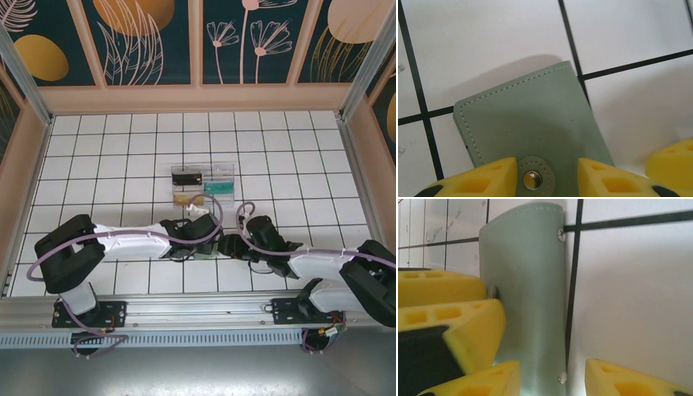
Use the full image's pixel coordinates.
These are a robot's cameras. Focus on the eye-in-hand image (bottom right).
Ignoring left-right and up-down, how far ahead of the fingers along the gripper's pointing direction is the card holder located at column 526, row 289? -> 3.5 centimetres
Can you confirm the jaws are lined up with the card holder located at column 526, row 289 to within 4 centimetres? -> yep
